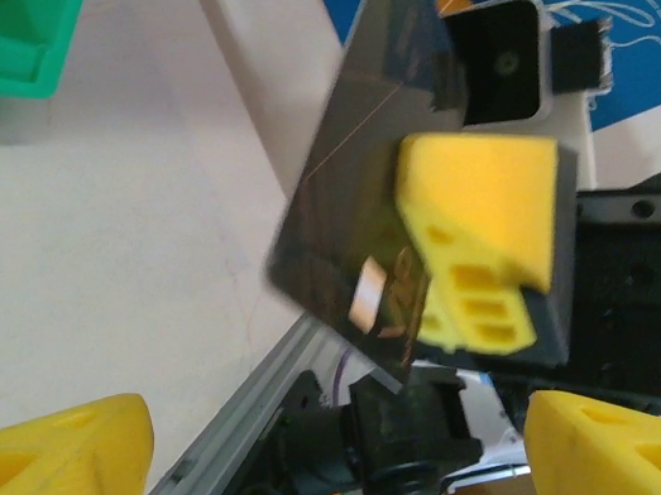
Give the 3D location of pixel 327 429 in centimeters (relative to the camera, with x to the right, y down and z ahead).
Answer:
(-0.2, 13.4, 36.9)

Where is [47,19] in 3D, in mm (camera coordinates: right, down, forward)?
(-148, -119, 253)

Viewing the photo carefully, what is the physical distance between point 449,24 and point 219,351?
28.7 centimetres

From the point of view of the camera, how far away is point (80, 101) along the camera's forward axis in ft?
1.093

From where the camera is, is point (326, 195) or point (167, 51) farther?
point (167, 51)

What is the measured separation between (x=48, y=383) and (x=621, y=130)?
23.80 inches

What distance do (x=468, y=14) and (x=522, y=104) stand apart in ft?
0.124

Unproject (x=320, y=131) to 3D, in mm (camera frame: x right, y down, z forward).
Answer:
(-2, -18, 79)

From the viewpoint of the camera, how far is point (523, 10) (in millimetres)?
164

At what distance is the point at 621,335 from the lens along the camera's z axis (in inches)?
5.47

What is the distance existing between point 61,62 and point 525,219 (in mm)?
265

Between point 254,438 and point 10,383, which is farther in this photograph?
point 254,438

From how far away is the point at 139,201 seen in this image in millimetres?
354

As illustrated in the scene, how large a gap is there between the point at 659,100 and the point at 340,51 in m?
0.374

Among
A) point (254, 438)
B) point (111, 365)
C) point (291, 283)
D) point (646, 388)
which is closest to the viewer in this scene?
point (291, 283)

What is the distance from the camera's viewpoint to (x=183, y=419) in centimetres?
32.1

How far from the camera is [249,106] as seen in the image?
647mm

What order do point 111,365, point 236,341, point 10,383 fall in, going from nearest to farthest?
point 10,383
point 111,365
point 236,341

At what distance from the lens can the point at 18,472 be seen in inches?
2.89

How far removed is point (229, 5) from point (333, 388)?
1.650 ft

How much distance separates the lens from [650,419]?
78 millimetres

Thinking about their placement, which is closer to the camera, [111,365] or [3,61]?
[3,61]

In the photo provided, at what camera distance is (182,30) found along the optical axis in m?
0.513
